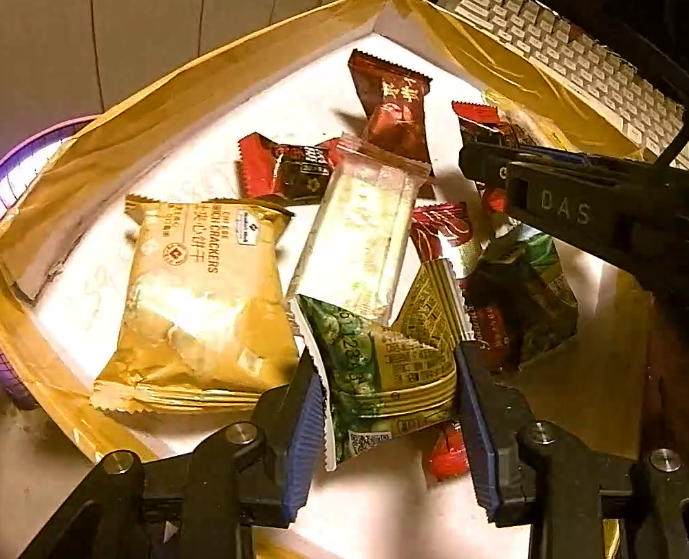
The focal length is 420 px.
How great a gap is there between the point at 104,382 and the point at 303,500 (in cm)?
6.6

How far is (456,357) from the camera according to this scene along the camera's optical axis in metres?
0.112

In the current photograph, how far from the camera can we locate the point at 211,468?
0.072m

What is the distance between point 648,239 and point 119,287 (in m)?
0.169

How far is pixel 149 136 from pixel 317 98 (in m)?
0.106

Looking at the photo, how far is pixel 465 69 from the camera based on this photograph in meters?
0.281

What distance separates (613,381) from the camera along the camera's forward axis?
163mm

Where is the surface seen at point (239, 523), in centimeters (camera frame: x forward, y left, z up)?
(6.1, 1.8, -4.0)

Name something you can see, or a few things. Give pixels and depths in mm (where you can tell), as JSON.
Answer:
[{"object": "dark red packet", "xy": [394, 101], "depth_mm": 193}, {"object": "green packet", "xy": [369, 362], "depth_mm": 108}, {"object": "clear wrapped bar", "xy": [358, 232]}, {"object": "gold cracker bag", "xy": [198, 300], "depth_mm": 120}]

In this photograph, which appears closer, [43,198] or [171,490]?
[171,490]

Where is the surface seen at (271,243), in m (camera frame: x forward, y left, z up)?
(0.138, 0.024, 0.011)

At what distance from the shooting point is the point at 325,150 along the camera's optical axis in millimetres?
192

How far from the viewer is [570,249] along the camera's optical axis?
22.2 cm

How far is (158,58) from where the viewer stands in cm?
96.3

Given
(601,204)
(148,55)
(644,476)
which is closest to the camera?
(644,476)

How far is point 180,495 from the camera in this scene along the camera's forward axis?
0.228 ft

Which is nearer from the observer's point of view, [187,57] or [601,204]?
[601,204]

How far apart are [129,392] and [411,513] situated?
100 mm
